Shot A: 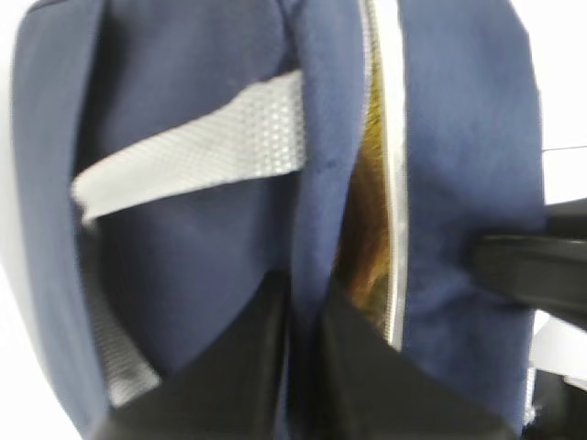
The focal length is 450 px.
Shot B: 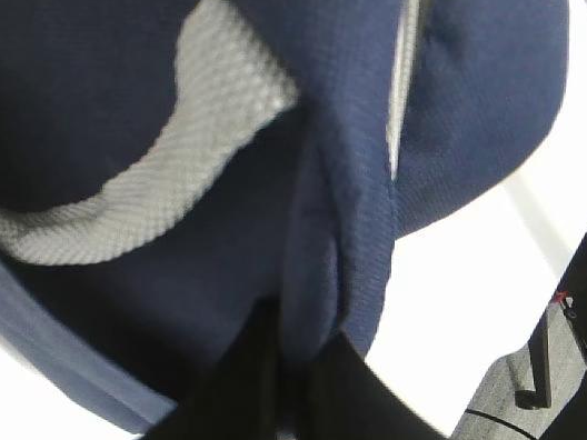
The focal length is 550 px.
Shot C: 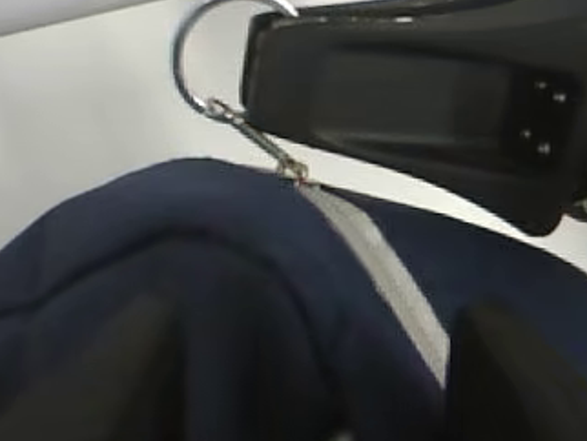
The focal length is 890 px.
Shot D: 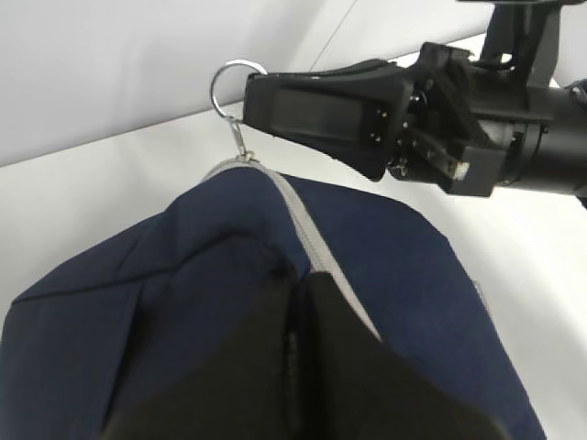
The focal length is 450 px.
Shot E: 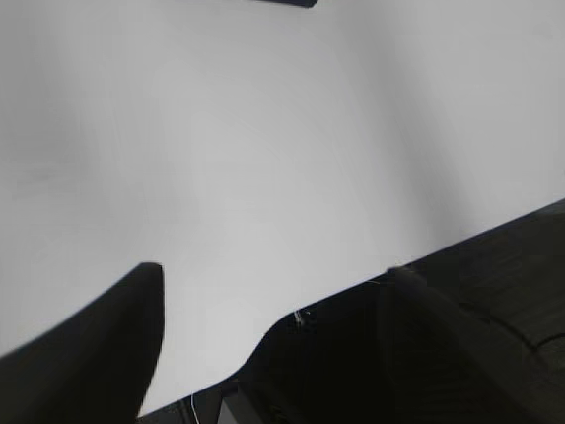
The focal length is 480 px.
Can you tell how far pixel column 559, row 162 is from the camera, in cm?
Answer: About 43.1 cm.
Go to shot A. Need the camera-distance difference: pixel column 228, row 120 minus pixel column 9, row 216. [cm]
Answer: About -4.5 cm.
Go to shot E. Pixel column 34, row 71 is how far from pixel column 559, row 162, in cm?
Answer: About 42.5 cm.
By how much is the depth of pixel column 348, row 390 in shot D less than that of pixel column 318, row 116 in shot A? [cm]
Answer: 3.5 cm.
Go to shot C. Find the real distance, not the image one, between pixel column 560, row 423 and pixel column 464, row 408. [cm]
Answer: About 1.9 cm.
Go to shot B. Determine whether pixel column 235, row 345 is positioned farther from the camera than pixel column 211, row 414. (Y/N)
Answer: Y.
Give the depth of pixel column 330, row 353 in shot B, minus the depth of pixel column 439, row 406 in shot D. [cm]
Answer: 3.2 cm.
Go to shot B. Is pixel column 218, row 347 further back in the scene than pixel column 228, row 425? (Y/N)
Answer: Y.
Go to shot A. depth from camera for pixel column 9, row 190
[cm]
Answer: About 15.3 cm.
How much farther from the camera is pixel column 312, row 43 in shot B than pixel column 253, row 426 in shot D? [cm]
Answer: 2.9 cm.
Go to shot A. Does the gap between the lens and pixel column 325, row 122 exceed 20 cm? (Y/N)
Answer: N.
